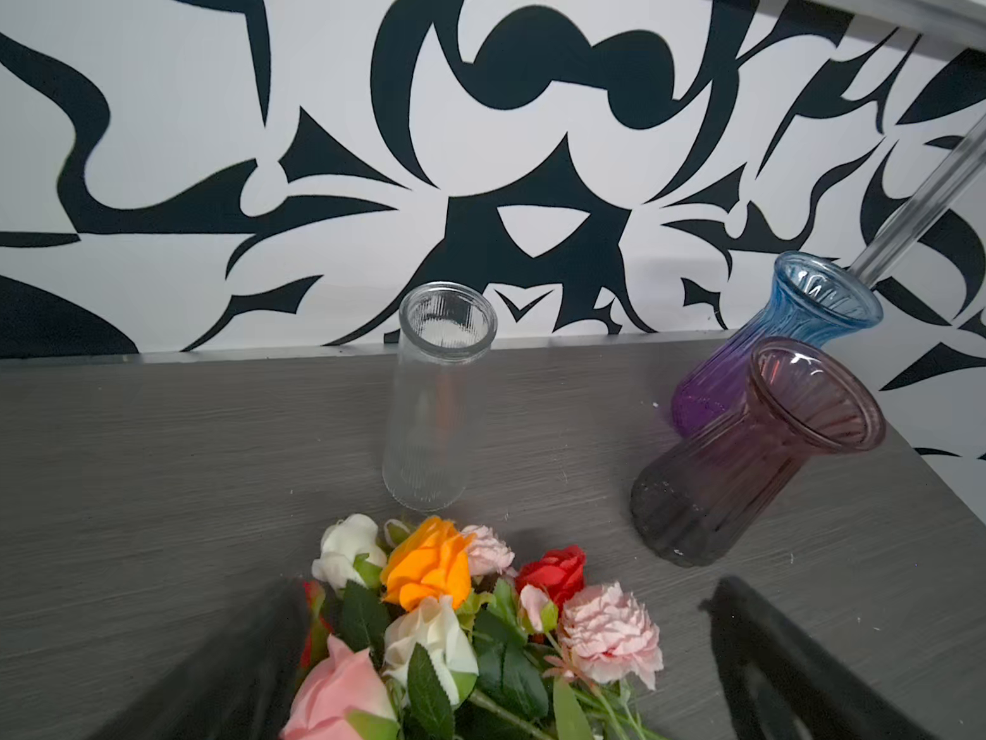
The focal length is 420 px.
Operator: From the viewpoint of someone standing in front of the camera but facing toward the lens, on which side, right or left, does the white rose at pixel (430, 626) sit relative to the pink ruffled bloom at pixel (607, 628)?
Robot: right
Operator: To keep a tool well away from the pink ruffled bloom at pixel (607, 628), on which side of the white rose at pixel (430, 626) should it wait, left or right in the image?
Robot: left
